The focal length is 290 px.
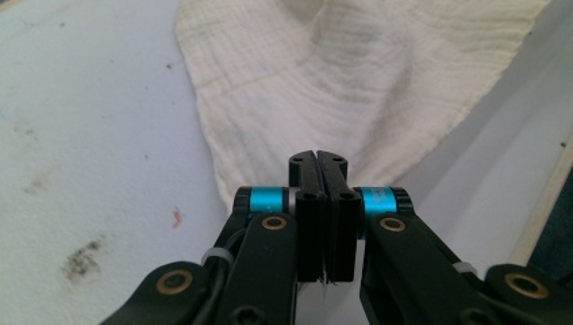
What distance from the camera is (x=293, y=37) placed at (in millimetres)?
234

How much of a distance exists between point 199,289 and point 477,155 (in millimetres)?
174

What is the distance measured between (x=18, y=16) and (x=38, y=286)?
0.315m

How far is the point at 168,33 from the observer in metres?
0.269

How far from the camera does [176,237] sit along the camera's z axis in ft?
0.540

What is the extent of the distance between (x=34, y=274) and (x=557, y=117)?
0.319 m

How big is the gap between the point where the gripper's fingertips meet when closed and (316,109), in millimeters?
88

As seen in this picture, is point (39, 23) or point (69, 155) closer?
point (69, 155)

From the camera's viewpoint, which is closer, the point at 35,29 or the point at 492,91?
the point at 492,91

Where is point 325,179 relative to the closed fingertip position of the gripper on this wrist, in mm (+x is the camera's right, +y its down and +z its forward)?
(2, -2, -22)

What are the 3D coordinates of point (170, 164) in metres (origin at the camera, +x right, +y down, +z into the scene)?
(-0.076, 0.001, 0.191)

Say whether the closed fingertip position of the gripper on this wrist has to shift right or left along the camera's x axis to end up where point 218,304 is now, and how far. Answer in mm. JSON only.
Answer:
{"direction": "left", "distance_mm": 23}

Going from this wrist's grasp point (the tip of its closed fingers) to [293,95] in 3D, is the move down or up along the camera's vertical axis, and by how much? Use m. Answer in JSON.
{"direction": "up", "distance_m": 0.054}

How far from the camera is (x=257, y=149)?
179 millimetres

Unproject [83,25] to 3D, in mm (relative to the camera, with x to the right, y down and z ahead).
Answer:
(-206, -139, 294)

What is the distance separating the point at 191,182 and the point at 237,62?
10.2 centimetres

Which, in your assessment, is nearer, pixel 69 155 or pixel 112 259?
pixel 112 259

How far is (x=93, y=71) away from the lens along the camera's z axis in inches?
9.94

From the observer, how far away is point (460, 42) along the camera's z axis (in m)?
0.191

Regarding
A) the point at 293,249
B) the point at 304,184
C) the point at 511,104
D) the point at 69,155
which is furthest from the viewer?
the point at 69,155

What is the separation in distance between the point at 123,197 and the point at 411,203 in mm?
170

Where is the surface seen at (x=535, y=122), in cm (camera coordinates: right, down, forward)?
(15.1, -2.4, 17.7)

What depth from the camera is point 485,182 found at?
0.161 m

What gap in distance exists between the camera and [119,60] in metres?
0.256

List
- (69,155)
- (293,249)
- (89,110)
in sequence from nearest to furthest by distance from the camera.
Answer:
(293,249) < (69,155) < (89,110)

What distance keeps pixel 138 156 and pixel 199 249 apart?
0.083 m

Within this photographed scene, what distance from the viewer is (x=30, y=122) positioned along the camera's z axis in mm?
228
